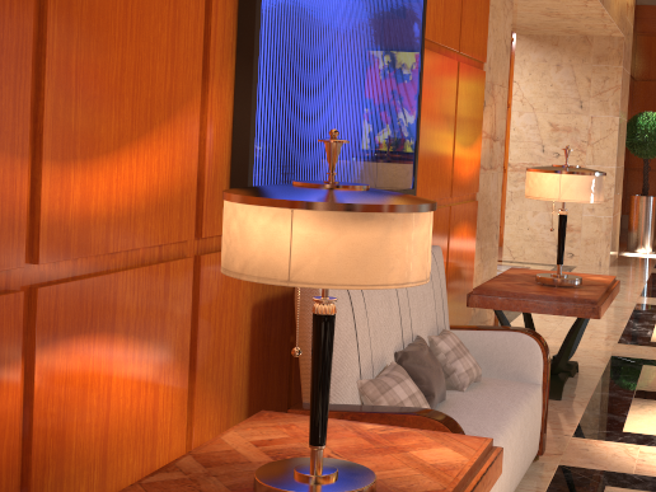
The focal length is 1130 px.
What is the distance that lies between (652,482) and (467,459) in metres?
2.21

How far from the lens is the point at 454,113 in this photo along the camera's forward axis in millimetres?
6125

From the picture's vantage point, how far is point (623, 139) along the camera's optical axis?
1399 centimetres

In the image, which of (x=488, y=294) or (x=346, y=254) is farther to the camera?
(x=488, y=294)

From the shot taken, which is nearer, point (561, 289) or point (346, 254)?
point (346, 254)

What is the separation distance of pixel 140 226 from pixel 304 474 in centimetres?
80

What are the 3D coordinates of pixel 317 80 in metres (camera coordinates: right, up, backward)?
(-0.04, 0.57, -3.85)

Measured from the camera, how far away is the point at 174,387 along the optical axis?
3134mm

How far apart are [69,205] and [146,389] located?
637 millimetres

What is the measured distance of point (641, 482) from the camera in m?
4.72

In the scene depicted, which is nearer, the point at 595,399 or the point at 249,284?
the point at 249,284

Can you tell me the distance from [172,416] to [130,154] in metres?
0.77

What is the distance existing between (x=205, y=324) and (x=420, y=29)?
2306mm

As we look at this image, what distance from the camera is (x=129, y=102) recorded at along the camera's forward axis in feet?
9.07

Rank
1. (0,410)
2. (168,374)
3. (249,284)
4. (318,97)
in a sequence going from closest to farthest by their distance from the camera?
(0,410), (168,374), (249,284), (318,97)

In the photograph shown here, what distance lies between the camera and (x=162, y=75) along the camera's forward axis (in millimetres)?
2911

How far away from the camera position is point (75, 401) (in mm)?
2654

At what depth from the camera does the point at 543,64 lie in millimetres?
13326

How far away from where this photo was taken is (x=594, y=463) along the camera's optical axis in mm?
4984

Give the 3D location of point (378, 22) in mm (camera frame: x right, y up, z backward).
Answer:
(200, 893, -4469)

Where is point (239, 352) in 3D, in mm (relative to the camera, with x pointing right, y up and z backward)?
(-271, -330, -3542)

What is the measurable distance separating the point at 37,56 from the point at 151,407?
1.02 metres

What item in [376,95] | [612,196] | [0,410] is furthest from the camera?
[612,196]
